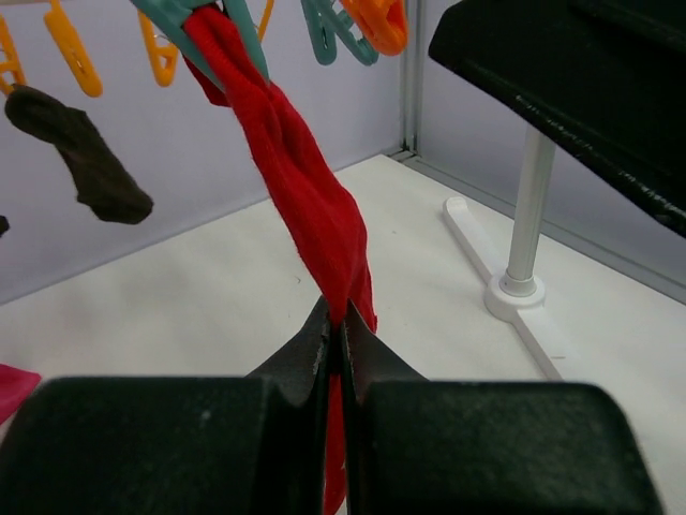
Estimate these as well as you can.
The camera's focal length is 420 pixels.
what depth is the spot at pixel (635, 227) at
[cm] I'd say 53.9 cm.
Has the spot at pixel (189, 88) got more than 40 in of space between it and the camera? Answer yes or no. No
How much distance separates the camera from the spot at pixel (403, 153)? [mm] About 797 mm.
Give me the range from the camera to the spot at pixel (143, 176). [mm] It's 565 mm away.
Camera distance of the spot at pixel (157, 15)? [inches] It's about 3.8 in away.
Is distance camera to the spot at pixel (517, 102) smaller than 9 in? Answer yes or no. Yes
